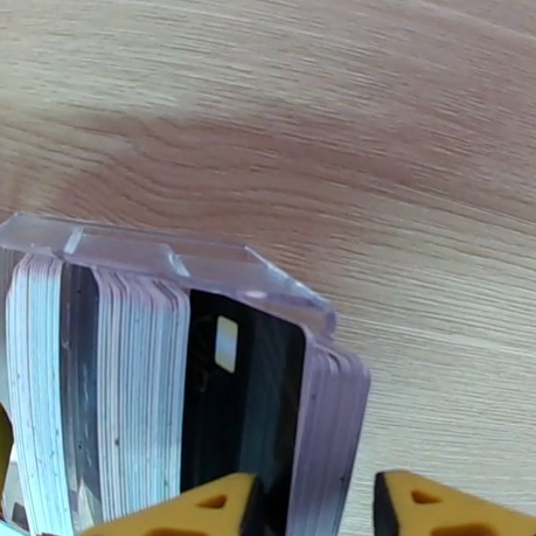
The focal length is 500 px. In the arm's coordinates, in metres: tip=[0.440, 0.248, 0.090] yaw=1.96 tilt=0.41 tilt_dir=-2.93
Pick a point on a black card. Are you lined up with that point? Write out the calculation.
Black card: at (239, 408)
Going straight down, the gripper lands at: (324, 492)
Gap right in the picture ≈ -0.017 m
Gap up in the picture ≈ 0.014 m
Picture right, in the arm's axes = (cos(yaw), sin(yaw)) = (cos(1.96), sin(1.96)) = (-0.379, 0.925)
Picture up, in the arm's axes = (-sin(yaw), cos(yaw)) = (-0.925, -0.379)
Move = gap right * picture right + gap up * picture up = -0.017 * (-0.379, 0.925) + 0.014 * (-0.925, -0.379) = (-0.007, -0.021) m
Goal = tip + move = (0.440, 0.248) + (-0.007, -0.021) = (0.433, 0.227) m
Length of the move = sqrt((-0.007)^2 + (-0.021)^2) = 0.022 m
Lined up (within 0.02 m)? 0.022 >= 0.02, so no
